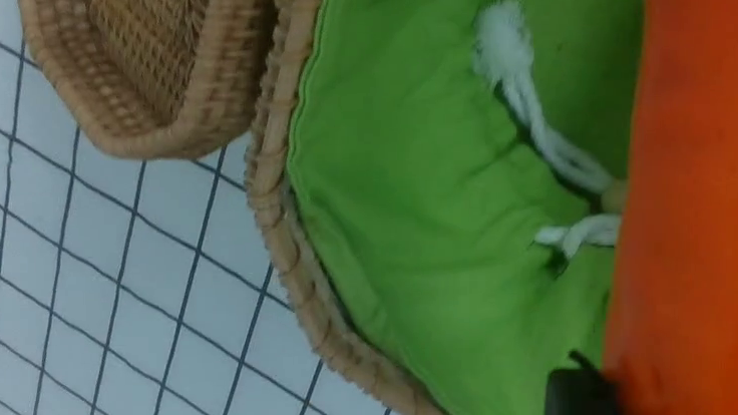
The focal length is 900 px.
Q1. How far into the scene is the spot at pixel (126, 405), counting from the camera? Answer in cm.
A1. 53.9 centimeters

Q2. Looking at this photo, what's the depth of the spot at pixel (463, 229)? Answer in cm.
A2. 27.4 centimeters

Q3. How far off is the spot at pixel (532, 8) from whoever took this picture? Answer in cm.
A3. 28.1 centimeters

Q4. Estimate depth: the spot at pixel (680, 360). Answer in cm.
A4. 9.9 centimeters

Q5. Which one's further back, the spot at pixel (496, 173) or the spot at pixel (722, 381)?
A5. the spot at pixel (496, 173)

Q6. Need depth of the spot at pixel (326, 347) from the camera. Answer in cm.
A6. 25.4 centimeters

